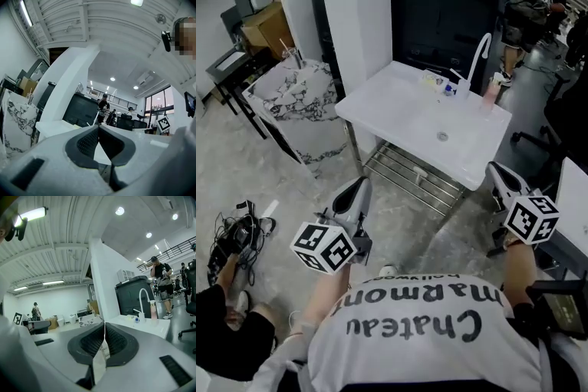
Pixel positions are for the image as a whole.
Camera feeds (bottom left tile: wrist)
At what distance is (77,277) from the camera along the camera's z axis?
3619mm

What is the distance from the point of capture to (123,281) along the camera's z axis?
0.830 meters

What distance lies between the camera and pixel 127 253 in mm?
5110

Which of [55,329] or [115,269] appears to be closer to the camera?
[115,269]

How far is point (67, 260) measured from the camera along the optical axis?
6.698 ft

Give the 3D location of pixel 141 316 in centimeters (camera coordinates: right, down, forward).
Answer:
(42.9, 22.8, 46.0)

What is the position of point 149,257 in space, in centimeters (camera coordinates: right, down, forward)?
(488.2, -355.4, 368.7)

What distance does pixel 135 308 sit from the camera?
75.0 cm

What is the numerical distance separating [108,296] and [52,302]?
436.3 centimetres

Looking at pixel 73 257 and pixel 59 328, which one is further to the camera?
pixel 59 328

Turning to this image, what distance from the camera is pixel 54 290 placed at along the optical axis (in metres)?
3.714

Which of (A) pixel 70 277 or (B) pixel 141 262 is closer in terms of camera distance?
(A) pixel 70 277

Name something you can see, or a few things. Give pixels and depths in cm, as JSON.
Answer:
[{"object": "fallen bottle", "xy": [131, 317], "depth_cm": 59.8}]

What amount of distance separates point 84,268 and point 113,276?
1.362 m

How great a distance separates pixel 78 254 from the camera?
6.172 feet

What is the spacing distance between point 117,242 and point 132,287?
564.8 cm

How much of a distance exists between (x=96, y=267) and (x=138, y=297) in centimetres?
88.3

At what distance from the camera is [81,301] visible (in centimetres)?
422.7
